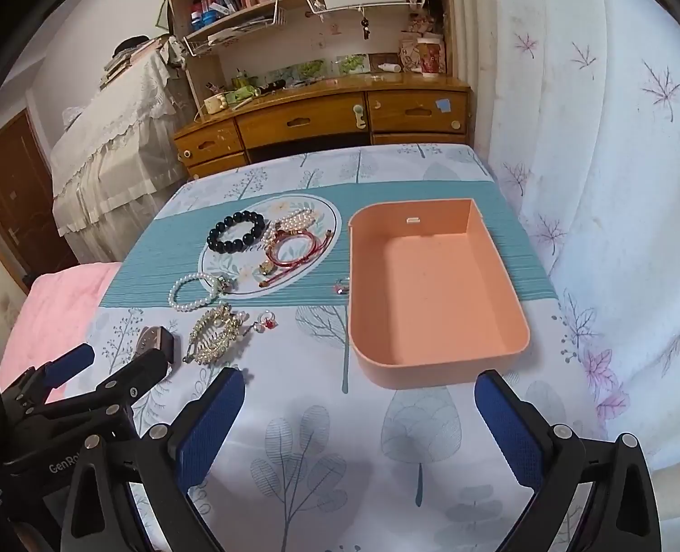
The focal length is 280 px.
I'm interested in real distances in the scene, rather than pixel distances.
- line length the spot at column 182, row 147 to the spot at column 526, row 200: 126 centimetres
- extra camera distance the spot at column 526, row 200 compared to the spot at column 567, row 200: 9 centimetres
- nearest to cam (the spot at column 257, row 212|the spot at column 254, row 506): the spot at column 254, row 506
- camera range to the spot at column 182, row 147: 98 centimetres
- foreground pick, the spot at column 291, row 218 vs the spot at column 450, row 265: the spot at column 450, row 265
